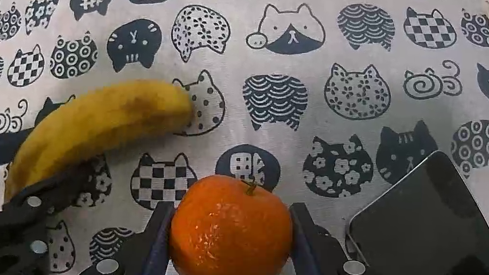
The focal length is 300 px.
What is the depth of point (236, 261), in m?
0.089
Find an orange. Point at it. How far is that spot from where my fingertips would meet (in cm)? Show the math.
Where the fingertips would meet: at (232, 219), depth ≈ 12.9 cm
Orange: at (230, 230), depth ≈ 9.1 cm
Forward = object depth - fingertip depth = 9.1 - 12.9 = -3.8 cm
Right of the fingertips ≈ -0.1 cm
Down from the fingertips ≈ -0.7 cm
Total distance = √(forward² + right² + down²) = √((-3.8)² + (-0.1)² + (-0.7)²) = 3.9 cm
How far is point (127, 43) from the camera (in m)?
0.185
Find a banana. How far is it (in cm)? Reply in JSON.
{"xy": [117, 114], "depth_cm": 14.6}
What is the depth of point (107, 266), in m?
0.075
